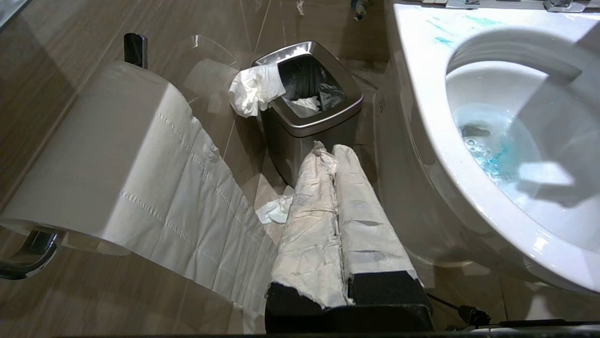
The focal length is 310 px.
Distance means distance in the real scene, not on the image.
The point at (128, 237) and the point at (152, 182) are 0.034m apart.
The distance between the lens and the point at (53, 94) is 0.212m.
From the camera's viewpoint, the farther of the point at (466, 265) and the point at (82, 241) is the point at (466, 265).
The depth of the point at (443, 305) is 0.698m.
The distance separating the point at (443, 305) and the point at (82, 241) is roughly 0.752m.
